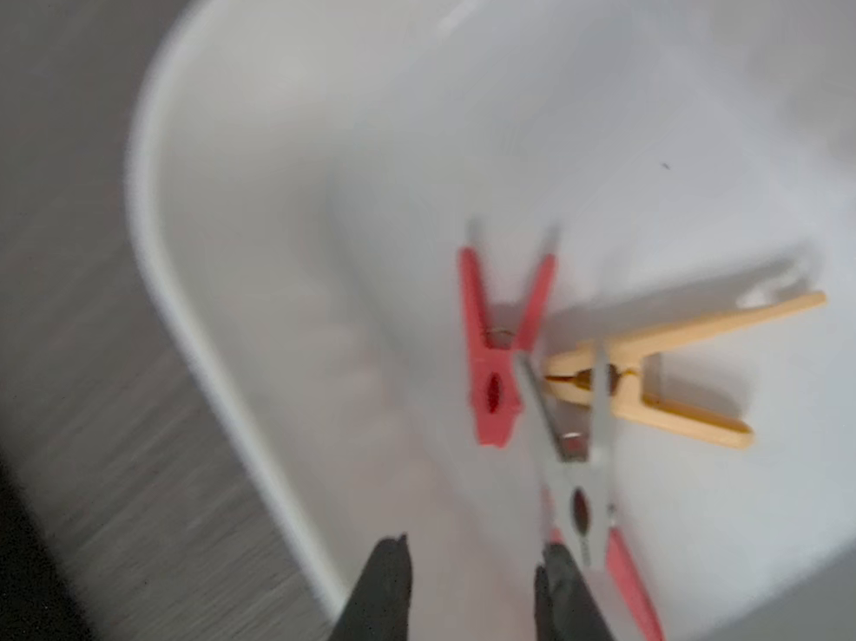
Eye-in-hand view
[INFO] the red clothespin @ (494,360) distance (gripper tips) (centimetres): 8
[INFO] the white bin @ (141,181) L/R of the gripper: left
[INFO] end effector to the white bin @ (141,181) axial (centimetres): 7
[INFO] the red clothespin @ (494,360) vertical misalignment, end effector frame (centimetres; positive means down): 2
